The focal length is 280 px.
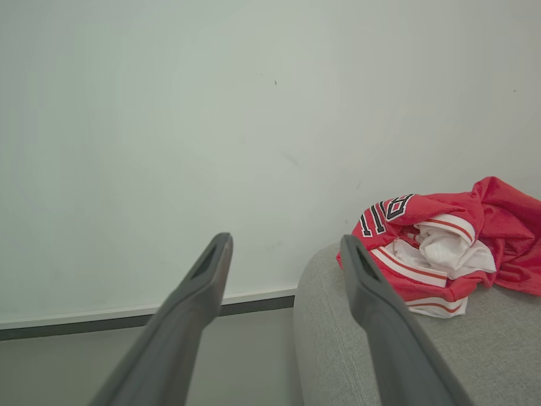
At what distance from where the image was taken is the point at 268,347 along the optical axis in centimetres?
66.8

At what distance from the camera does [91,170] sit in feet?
2.072

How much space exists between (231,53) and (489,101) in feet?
1.896

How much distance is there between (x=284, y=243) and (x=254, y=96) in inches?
13.98

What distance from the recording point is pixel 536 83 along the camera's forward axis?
0.582 meters

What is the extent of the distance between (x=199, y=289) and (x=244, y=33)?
0.588m

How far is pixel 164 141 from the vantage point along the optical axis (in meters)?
0.616

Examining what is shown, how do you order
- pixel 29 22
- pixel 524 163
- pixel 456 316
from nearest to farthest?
pixel 456 316, pixel 29 22, pixel 524 163

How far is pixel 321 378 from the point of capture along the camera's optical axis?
0.953 ft

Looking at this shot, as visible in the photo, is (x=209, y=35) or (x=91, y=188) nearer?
(x=209, y=35)

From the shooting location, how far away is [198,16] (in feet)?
1.777

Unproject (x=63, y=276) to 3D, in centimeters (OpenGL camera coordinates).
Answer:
(-53.5, -19.1, -71.9)

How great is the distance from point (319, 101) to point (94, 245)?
634 mm

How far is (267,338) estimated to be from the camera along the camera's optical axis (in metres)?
0.691

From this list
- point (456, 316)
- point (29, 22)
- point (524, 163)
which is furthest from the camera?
point (524, 163)

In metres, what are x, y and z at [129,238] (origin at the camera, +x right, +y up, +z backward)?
(-0.346, -0.088, -0.690)

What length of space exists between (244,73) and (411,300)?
1.689 feet

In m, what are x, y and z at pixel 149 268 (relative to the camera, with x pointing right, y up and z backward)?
(-0.315, -0.172, -0.723)

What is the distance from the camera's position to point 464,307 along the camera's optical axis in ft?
0.825

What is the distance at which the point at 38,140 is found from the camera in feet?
1.989

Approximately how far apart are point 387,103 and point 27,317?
42.88 inches

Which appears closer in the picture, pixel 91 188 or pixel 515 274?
pixel 515 274

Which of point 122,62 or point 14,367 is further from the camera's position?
point 14,367
